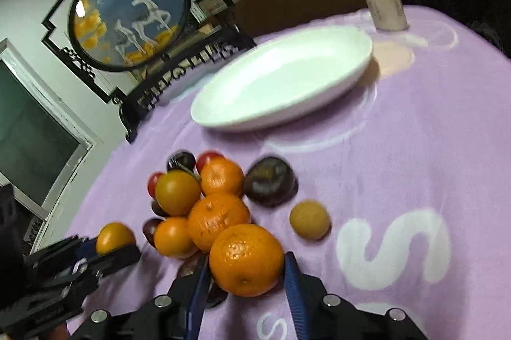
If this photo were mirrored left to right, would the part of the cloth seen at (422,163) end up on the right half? No
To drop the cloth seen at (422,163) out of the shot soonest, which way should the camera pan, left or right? Left
